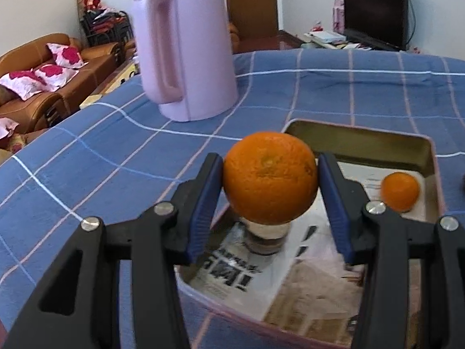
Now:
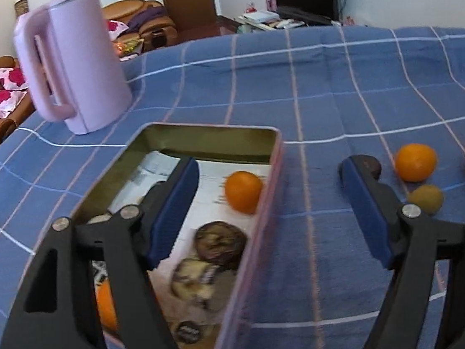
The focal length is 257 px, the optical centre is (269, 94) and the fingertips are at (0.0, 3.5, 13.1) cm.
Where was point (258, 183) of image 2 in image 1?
[415, 183]
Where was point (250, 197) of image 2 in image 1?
[410, 195]
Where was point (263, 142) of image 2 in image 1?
[404, 150]
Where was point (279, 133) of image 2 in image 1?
[432, 142]
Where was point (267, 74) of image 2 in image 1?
[380, 91]
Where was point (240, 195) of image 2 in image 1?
[402, 193]
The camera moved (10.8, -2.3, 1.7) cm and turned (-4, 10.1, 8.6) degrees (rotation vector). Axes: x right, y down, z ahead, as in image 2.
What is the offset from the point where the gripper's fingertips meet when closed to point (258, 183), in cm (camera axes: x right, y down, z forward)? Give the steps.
Match in image 1: (415, 183)
Lens distortion: too large to triangulate
Depth by eye ≈ 19.2 cm
Right of the camera ≈ -0.9 cm
Down from the camera ≈ 7.0 cm
From the fingertips = (right, down, depth) - fingertips = (-0.9, 7.0, 19.2) - (0.0, 3.5, 13.1) = (-0.9, 3.5, 6.1) cm
Between the fingers? no
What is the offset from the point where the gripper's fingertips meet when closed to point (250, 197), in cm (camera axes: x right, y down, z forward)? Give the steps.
Match in image 1: (410, 195)
Lens distortion: too large to triangulate
Depth by eye ≈ 18.5 cm
Right of the camera ≈ -1.5 cm
Down from the camera ≈ 7.9 cm
From the fingertips = (right, down, depth) - fingertips = (-1.5, 7.9, 18.5) - (0.0, 3.5, 13.1) = (-1.5, 4.4, 5.4) cm
Between the fingers? no
